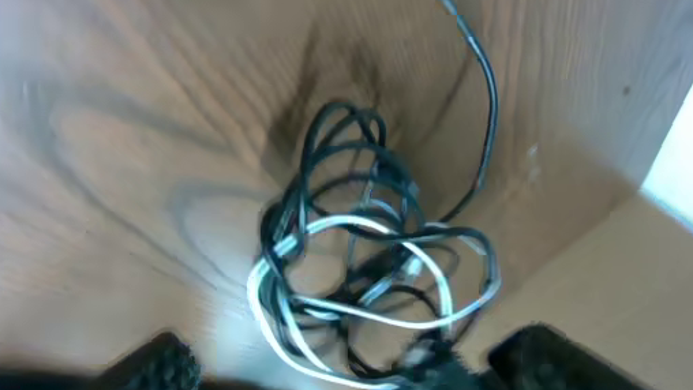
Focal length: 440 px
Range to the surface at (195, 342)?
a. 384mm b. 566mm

a

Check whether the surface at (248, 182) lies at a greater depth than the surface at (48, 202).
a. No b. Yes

b

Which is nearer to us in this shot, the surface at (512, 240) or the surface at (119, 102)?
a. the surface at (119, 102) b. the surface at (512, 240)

a

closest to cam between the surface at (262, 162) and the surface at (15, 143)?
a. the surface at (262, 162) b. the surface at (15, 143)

b

